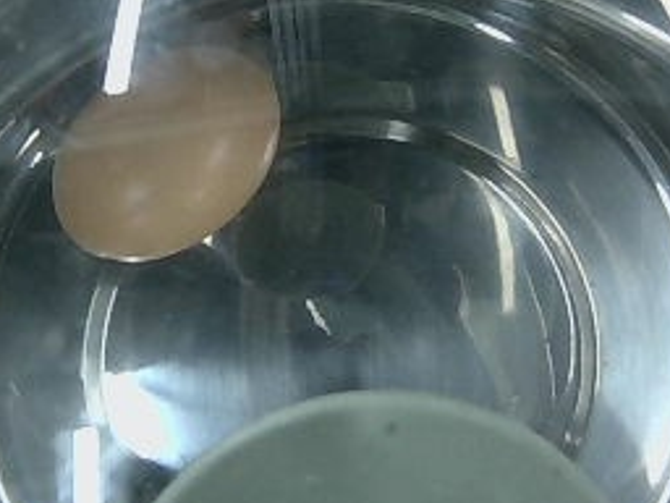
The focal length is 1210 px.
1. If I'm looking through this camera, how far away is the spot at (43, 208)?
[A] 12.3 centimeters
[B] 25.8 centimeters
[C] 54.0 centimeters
B
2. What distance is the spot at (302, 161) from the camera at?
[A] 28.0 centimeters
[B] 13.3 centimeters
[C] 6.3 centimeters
A
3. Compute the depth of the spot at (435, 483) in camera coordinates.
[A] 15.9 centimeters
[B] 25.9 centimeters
A
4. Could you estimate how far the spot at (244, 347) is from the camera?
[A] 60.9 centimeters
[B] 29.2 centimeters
B
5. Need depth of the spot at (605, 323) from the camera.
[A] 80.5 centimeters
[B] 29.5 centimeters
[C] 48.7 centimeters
B
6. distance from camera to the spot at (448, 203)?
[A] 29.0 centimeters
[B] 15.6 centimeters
A
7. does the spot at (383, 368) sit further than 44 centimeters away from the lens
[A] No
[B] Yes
A
